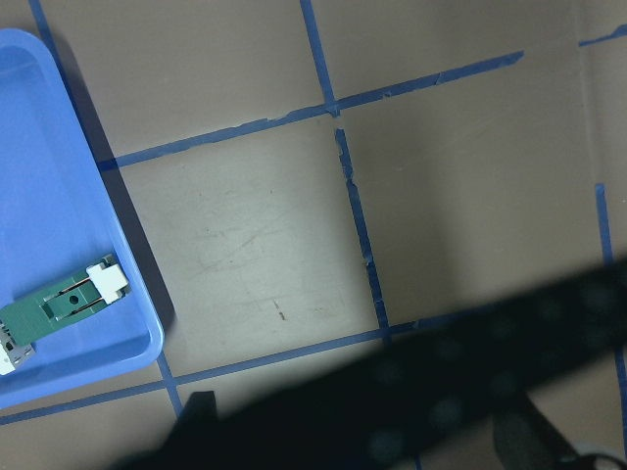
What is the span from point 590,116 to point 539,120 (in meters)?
0.050

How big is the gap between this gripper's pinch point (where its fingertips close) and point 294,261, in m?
0.311

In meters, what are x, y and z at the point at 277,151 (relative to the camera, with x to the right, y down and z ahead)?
(-0.039, -0.081, 0.444)

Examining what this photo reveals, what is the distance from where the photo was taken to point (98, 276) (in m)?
0.428

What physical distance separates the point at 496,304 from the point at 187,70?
0.389 metres

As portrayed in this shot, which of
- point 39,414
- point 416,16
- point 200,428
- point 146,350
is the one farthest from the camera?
point 39,414

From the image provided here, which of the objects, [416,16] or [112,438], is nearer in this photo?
[416,16]

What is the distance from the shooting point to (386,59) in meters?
0.426

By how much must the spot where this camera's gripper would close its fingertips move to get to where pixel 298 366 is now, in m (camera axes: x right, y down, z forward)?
(-0.033, 0.086, 0.333)

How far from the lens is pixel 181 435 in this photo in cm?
12.9

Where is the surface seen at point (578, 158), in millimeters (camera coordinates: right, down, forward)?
(258, -75, 447)

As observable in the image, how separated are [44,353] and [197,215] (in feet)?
0.748

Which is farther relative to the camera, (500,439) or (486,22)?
(486,22)

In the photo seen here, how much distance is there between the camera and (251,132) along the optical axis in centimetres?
44.0

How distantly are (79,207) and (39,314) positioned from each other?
0.366 ft

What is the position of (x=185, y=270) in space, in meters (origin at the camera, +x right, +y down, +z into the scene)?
(-0.137, 0.038, 0.469)

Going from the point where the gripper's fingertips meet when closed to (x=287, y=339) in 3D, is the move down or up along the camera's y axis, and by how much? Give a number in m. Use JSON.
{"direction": "down", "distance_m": 0.054}

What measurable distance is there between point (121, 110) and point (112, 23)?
78 mm

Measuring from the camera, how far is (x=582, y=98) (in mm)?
435

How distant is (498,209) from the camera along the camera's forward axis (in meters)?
0.457

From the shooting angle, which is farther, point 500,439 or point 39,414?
point 39,414

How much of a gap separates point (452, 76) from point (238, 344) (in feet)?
1.137

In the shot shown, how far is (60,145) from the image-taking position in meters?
0.440

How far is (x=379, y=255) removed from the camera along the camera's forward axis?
1.532 feet

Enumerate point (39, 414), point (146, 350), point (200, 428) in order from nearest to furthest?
point (200, 428) < point (146, 350) < point (39, 414)

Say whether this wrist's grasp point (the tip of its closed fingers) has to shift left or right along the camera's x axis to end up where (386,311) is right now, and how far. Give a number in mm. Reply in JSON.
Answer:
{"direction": "right", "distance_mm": 61}

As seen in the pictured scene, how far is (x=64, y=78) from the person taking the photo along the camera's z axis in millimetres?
427
